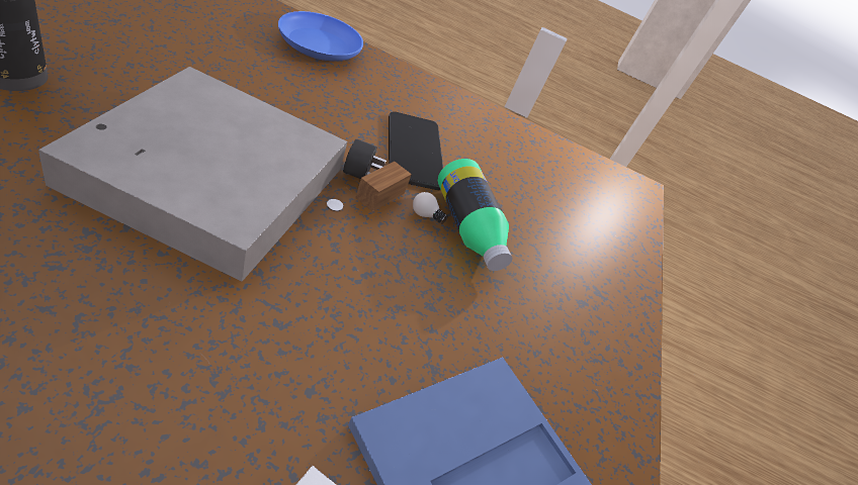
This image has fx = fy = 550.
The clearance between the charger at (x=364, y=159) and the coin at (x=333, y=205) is 4.7 centimetres.
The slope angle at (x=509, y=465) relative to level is 0 degrees.
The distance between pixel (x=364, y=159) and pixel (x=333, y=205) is 7.2 centimetres.
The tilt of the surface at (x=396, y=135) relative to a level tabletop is 2 degrees.
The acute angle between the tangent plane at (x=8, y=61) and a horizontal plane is 90 degrees.
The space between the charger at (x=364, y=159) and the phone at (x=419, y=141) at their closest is 0.8 centimetres.
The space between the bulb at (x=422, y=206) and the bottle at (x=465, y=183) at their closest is 0.7 centimetres.
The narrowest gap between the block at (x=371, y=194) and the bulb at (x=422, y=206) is 2.2 centimetres.
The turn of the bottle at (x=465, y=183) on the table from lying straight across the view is 73 degrees.
